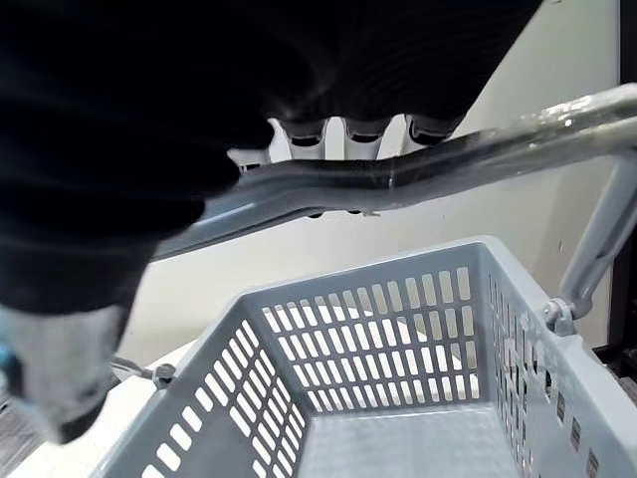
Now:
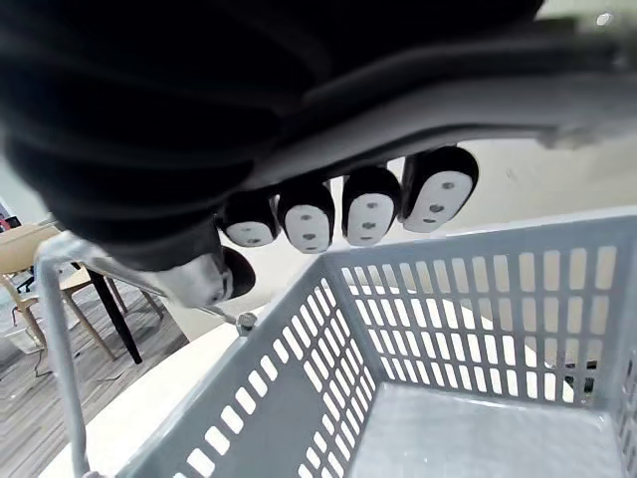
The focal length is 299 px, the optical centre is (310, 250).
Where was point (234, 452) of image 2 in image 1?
out of view
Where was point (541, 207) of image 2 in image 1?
[461, 217]
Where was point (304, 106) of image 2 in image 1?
moved
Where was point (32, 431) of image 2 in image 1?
out of view
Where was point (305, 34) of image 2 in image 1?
on the gripper
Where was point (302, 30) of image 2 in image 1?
on the gripper
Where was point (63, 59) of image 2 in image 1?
on the gripper
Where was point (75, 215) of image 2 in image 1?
on the gripper
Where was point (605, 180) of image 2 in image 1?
[513, 190]
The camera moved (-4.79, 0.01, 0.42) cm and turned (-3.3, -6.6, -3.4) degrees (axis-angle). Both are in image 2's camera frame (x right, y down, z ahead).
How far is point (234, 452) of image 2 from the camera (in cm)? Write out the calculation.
Match in image 1: out of view, so can't triangulate
Estimated depth ≈ 17.6 cm
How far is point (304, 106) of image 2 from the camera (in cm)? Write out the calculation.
Match in image 1: it moved, so can't triangulate
Estimated depth ≈ 6.2 cm
